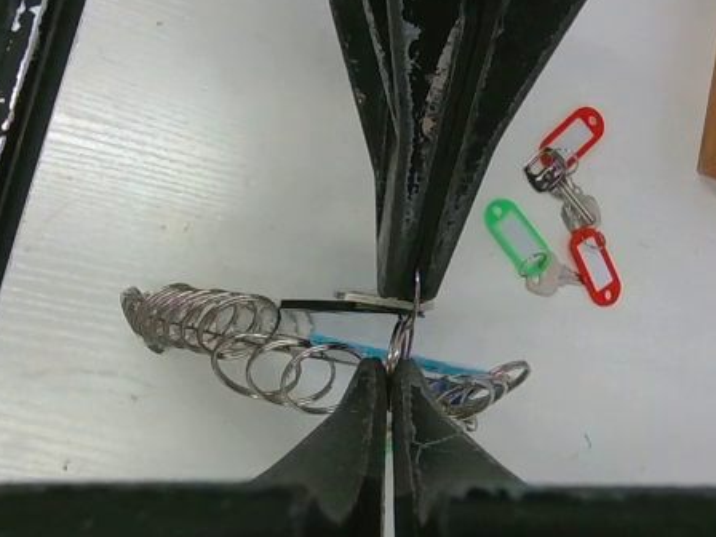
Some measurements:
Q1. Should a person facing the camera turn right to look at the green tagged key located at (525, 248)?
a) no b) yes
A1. a

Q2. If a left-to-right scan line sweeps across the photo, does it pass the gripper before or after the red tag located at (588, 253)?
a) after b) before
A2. b

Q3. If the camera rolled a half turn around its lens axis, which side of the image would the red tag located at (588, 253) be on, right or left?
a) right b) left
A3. b

